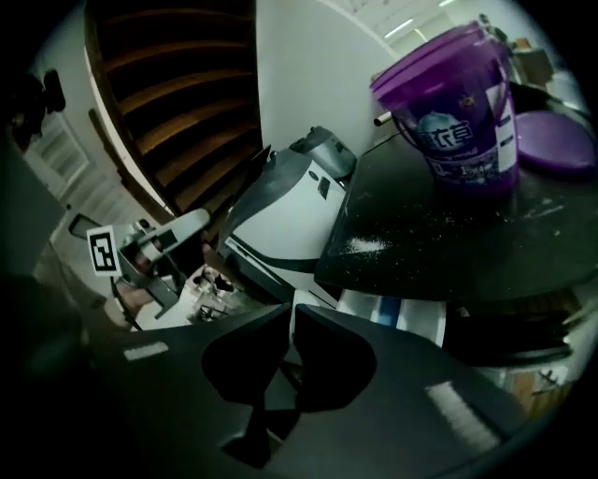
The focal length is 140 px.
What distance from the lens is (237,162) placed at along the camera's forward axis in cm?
135.0

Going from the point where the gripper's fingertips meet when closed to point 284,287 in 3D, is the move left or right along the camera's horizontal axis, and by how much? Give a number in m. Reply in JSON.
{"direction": "left", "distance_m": 0.053}

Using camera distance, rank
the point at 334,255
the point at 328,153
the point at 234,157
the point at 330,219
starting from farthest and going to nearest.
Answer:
1. the point at 234,157
2. the point at 328,153
3. the point at 330,219
4. the point at 334,255

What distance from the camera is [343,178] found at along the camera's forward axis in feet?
3.102

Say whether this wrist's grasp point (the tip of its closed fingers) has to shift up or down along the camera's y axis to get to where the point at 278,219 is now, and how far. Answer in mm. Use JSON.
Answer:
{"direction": "up", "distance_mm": 103}

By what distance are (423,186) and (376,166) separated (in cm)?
19.8

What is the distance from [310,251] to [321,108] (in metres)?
1.343

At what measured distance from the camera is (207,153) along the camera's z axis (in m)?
0.963

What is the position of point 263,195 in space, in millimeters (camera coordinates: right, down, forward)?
(-104, -121, 427)

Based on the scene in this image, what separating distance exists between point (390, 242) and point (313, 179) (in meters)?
0.428

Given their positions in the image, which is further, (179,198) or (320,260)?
(179,198)

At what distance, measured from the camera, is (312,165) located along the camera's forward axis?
1.914 ft

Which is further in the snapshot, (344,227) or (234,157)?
(234,157)

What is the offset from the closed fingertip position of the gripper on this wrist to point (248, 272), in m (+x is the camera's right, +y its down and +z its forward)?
(-0.257, 0.154, 0.630)

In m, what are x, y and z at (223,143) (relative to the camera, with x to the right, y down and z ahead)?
(-0.648, -0.815, 1.054)

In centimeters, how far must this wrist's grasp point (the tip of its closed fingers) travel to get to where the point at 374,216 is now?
20.4

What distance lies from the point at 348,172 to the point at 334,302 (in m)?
0.869

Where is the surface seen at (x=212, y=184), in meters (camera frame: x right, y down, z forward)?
(-0.793, -0.474, 1.186)

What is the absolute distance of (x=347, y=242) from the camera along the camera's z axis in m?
0.240

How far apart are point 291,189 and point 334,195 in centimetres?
22.6

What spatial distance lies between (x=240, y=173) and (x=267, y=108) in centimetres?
80.4

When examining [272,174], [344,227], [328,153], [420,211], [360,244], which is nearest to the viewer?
[420,211]

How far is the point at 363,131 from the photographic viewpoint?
1.069 metres

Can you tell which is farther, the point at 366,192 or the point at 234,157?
the point at 234,157

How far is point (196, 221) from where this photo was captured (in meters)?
0.163

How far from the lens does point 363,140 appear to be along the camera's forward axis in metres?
1.133

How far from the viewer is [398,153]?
0.938 feet
